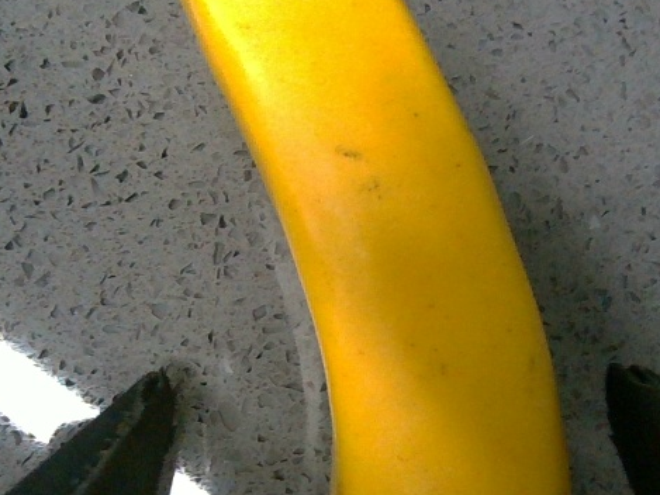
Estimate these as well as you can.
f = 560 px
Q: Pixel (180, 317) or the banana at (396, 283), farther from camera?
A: pixel (180, 317)
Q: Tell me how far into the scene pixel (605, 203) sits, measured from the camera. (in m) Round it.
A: Depth: 0.12 meters.
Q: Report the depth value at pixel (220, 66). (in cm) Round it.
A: Maybe 8 centimeters.
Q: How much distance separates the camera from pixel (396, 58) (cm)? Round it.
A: Close to 8 centimeters.
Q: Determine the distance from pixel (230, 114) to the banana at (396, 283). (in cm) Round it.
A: Around 6 centimeters, point to point.
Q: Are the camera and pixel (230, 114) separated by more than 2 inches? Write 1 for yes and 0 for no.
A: 1
